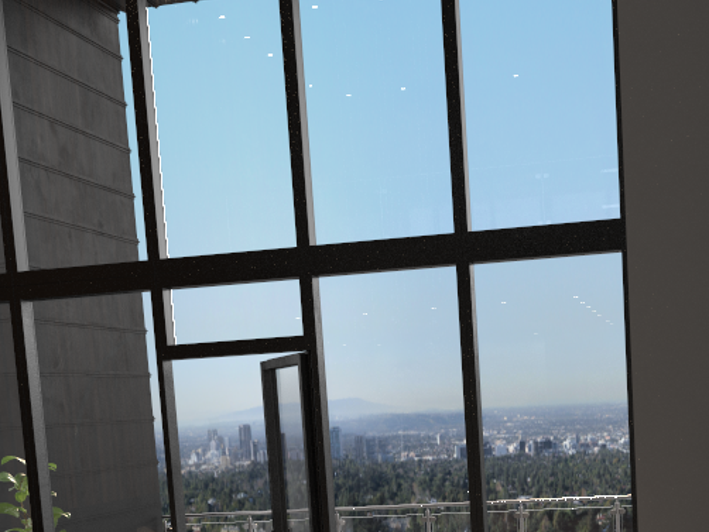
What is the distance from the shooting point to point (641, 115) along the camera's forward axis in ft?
20.5

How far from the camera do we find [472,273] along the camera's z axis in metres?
6.64

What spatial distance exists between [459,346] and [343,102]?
4.67 ft

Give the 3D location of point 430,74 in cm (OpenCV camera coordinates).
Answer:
(40, -97, 684)

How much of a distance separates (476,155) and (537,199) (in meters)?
0.39

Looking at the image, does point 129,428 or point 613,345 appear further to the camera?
point 129,428

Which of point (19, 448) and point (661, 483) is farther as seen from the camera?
point (19, 448)

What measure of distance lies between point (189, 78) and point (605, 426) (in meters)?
2.93

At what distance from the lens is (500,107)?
672 cm

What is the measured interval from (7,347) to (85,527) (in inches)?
44.0

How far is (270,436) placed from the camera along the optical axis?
7.54m

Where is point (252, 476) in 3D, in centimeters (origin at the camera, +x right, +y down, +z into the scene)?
(-211, 419, 2507)

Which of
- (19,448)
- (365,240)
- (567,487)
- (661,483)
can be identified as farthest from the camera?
(19,448)

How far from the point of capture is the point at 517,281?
21.7ft

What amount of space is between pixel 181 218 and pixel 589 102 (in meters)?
2.29

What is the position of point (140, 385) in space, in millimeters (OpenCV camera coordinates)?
(-1210, 674, 7133)

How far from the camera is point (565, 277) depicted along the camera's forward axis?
654 centimetres

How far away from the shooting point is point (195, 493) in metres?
25.1

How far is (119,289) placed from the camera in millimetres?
7097

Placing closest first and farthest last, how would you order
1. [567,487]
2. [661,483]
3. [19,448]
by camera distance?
1. [661,483]
2. [567,487]
3. [19,448]

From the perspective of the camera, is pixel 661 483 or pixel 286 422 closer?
pixel 661 483

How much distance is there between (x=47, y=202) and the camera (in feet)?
24.2

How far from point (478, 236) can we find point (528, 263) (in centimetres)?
30
